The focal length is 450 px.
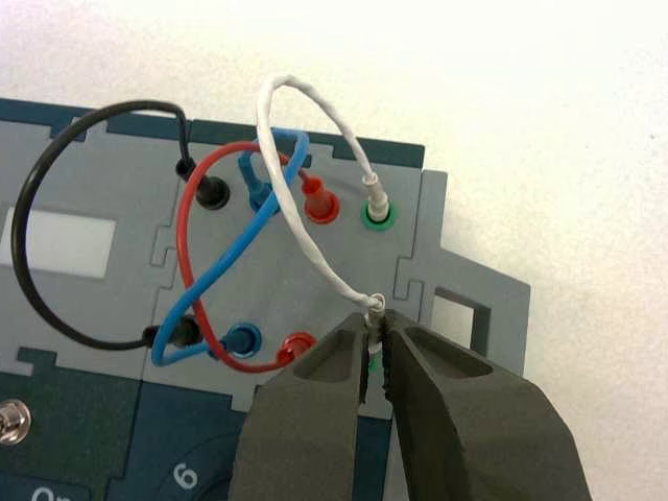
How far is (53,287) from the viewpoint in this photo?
185 mm

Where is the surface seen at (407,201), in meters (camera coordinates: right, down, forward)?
(0.030, -0.019, 0.177)

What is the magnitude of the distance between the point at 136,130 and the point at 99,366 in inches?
3.87

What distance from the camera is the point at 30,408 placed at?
177 millimetres

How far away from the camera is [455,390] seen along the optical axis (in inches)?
3.22

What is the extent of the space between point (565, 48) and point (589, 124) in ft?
0.16

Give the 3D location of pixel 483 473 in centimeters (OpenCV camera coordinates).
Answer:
(2.4, 3.5, 6.9)

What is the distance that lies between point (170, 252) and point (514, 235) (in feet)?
0.61

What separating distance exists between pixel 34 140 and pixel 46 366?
0.316 ft

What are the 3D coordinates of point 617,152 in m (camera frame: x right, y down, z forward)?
(0.167, -0.058, 0.256)

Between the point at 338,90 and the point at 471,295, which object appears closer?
the point at 471,295

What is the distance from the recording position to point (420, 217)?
0.18 m

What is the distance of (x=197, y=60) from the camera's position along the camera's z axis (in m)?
0.29

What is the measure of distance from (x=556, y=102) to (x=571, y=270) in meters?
0.10

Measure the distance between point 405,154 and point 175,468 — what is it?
15.2cm

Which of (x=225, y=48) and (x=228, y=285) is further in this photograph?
(x=225, y=48)

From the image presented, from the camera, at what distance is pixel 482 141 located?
0.866 feet

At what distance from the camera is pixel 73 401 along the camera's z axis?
176mm

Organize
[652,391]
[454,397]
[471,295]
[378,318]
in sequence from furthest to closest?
[652,391]
[471,295]
[378,318]
[454,397]

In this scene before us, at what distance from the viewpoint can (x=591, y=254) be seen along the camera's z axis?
0.821 feet

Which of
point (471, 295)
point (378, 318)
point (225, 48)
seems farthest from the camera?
point (225, 48)

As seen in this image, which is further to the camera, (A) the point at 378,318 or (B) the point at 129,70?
(B) the point at 129,70

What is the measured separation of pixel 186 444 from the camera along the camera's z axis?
0.559 ft
